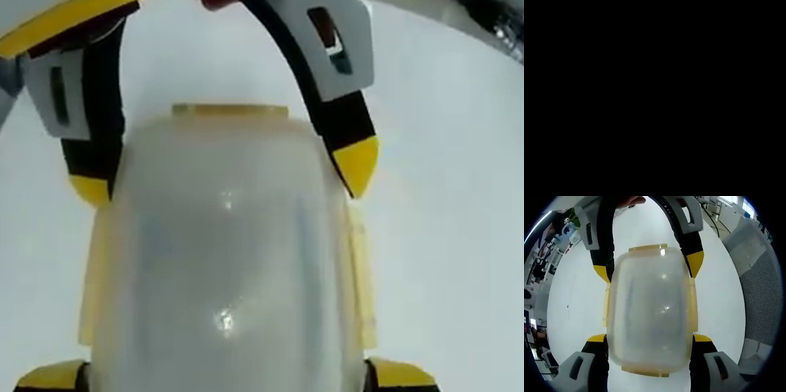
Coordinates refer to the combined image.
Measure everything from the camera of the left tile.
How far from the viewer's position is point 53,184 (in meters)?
0.20

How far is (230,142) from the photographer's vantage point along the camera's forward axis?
0.17 m

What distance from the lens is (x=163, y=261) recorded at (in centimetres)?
13.8

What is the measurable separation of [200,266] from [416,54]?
1.378 ft

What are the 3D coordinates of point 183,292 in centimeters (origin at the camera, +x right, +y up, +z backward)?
(-3.7, -4.6, -13.4)

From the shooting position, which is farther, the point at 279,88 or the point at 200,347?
the point at 279,88

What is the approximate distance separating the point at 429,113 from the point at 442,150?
0.05 m

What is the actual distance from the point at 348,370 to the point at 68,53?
0.17m

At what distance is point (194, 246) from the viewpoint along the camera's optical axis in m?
0.14

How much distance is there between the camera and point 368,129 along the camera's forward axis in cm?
10.2

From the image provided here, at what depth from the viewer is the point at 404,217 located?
8.66 inches

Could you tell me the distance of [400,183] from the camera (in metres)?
0.24

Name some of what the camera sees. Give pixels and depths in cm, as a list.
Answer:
- container [224, 300]: 13.5 cm

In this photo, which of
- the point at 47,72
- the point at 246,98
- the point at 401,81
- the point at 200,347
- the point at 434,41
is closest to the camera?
the point at 47,72

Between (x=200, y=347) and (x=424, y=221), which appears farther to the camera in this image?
(x=424, y=221)

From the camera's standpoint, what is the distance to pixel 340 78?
0.288ft

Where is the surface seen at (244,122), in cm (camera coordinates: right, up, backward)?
(-1.0, 4.3, -17.1)

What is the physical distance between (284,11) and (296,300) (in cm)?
12.2
